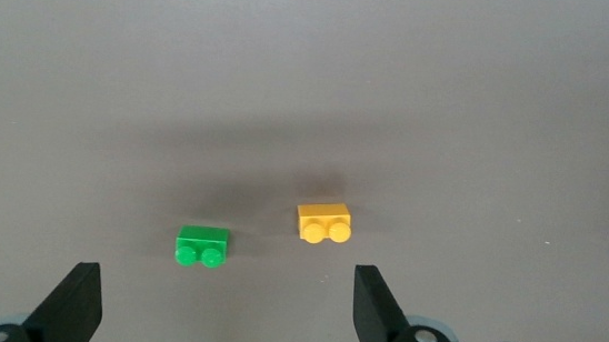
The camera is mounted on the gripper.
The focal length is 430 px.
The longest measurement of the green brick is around 6.2 centimetres.
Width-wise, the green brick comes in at 4.4 centimetres.
